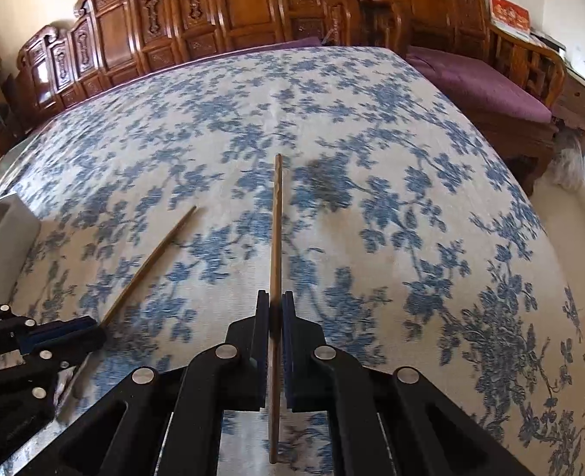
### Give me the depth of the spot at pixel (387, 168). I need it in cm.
20.7cm

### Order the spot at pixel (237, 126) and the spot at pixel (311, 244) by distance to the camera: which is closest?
The spot at pixel (311, 244)

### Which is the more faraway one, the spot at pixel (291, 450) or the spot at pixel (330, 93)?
The spot at pixel (330, 93)

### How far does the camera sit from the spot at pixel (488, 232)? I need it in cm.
16.0cm

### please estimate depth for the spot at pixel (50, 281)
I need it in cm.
16.6cm

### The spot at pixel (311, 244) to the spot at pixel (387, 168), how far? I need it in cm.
9.9cm

